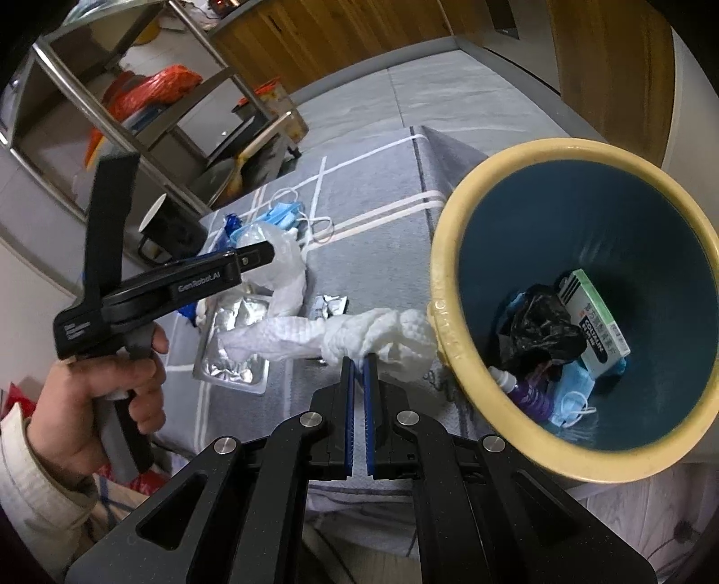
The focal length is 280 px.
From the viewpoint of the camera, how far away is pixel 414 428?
0.243 ft

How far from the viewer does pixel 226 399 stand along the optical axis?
23.9 cm

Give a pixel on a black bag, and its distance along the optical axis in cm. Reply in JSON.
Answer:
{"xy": [539, 332], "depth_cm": 24.8}

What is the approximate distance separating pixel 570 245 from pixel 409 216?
7.64 inches

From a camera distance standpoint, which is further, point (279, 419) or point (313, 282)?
point (313, 282)

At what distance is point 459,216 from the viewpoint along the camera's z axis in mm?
179

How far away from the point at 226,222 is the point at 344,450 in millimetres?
381

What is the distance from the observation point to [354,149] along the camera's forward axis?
346mm

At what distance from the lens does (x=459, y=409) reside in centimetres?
15.1

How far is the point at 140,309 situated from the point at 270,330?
7.4 centimetres

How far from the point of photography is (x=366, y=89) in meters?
1.075

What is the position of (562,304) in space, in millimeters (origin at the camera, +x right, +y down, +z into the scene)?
(256, 9, 282)

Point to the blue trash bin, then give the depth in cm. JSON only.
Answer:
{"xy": [449, 251], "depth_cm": 16.9}

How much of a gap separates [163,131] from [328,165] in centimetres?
40.3

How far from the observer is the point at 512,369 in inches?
10.83

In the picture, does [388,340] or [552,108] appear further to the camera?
[552,108]

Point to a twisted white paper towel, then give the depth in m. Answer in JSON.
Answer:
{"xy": [359, 332], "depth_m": 0.120}

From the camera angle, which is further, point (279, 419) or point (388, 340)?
point (279, 419)

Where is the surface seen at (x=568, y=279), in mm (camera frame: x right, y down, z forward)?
(264, -23, 277)

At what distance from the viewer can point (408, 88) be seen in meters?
0.905
